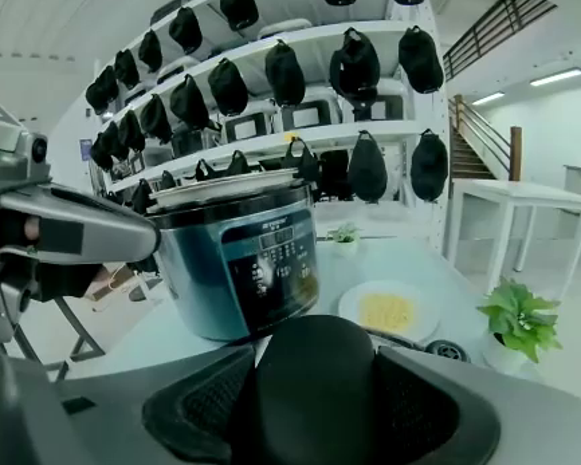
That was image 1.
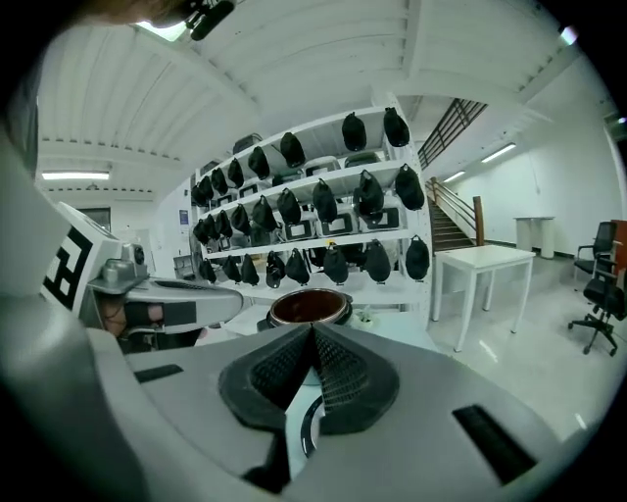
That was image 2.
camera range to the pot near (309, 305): 0.508 m
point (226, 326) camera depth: 1.487 m
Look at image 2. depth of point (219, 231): 1.160 m
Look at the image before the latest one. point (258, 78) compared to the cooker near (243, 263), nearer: the cooker near (243, 263)
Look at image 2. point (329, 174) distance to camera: 0.866 m
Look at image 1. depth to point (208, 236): 0.190 m
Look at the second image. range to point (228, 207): 1.162 m
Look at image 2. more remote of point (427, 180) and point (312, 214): point (427, 180)
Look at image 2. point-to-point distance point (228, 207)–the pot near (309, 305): 1.118 m
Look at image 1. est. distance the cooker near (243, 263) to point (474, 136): 5.389 m
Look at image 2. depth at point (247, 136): 1.121 m
